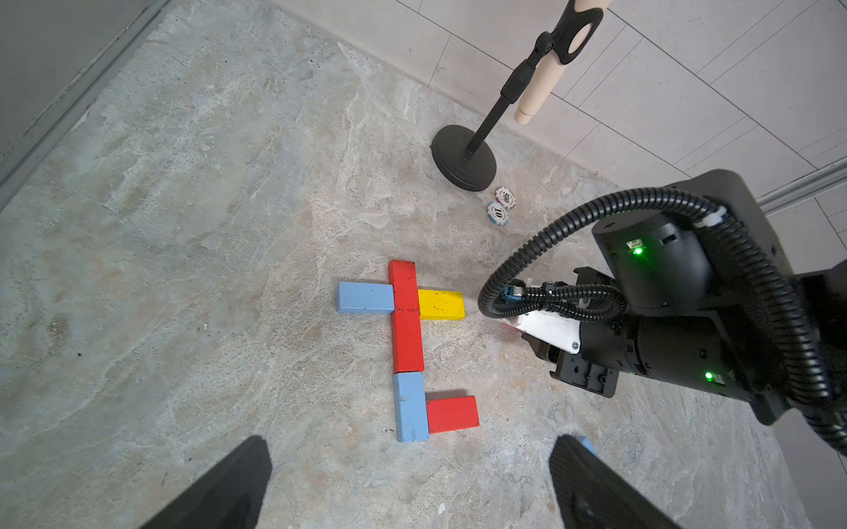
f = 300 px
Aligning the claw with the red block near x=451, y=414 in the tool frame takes 4 cm to the right and 17 cm down.
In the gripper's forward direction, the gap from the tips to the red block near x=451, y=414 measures 15 cm.
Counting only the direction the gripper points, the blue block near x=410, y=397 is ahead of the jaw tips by 15 cm.
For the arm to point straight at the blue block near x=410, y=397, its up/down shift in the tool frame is 15 cm down.
